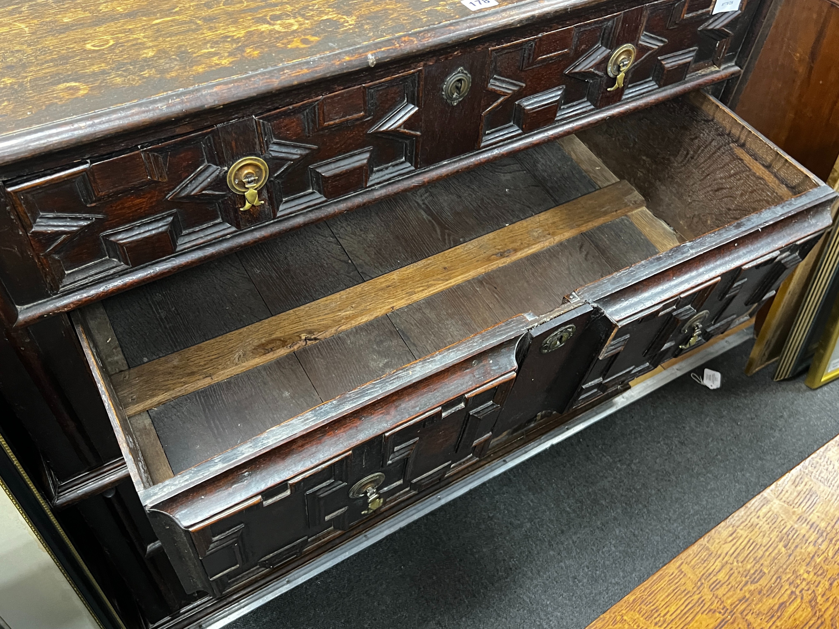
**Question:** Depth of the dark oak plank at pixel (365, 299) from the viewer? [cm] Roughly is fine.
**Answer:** 140 centimeters

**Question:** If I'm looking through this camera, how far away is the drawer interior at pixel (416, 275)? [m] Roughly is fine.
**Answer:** 1.43 meters

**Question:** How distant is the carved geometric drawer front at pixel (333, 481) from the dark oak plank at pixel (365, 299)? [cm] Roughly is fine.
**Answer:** 35 centimeters

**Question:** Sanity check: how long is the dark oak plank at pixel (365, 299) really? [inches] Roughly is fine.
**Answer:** 28 inches

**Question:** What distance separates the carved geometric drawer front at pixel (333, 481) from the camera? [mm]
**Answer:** 1108 millimeters

